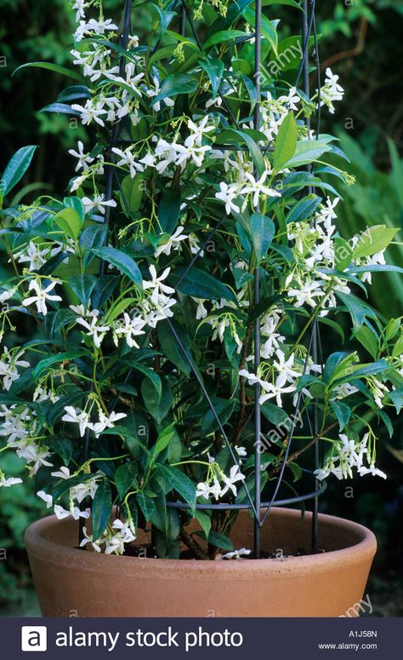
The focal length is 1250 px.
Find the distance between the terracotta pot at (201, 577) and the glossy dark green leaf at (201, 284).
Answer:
Roughly 23.9 centimetres in a straight line.
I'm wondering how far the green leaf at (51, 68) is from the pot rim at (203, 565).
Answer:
It comes to 44.4 centimetres.
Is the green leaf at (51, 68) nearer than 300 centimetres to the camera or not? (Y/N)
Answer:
Y.
